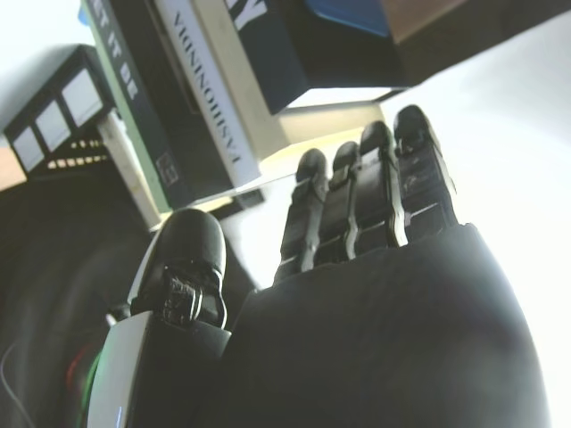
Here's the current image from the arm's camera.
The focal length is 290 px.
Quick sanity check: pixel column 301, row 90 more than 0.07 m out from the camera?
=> Yes.
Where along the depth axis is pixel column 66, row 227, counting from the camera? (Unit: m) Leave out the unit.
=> 0.870
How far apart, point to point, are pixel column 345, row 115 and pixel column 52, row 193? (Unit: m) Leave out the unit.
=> 1.001
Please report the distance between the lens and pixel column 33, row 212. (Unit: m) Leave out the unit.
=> 0.831
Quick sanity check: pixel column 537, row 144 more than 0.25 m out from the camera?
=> Yes.
